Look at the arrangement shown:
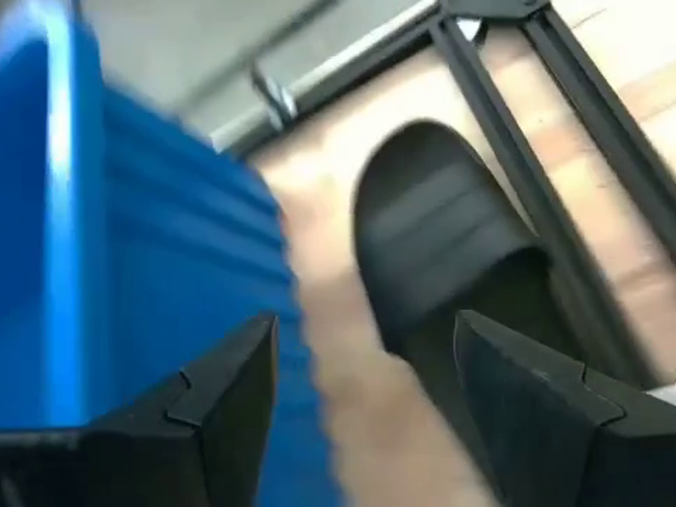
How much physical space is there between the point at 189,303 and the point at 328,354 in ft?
0.441

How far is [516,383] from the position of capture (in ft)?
0.264

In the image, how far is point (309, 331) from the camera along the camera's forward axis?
13.80 inches

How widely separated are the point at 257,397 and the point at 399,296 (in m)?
0.196

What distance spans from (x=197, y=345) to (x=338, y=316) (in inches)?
5.33

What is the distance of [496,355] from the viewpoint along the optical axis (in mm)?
86

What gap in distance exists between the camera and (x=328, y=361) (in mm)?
337

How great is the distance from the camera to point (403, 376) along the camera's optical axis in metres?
0.310

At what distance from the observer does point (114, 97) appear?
0.242 m

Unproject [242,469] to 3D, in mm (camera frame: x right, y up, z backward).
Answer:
(-16, -35, -75)

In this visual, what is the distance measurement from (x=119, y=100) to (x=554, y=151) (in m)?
0.265

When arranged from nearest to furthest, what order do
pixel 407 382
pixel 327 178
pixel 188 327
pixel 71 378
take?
pixel 71 378 → pixel 188 327 → pixel 407 382 → pixel 327 178

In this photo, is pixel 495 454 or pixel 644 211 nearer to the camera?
pixel 495 454

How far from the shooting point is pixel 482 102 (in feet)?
1.039

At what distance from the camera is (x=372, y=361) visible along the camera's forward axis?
0.323m

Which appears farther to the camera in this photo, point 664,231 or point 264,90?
point 264,90

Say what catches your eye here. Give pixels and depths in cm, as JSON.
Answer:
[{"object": "black slide", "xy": [442, 240], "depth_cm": 26.4}]

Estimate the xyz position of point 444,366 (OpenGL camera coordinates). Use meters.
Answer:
(0.062, -0.066, -0.267)
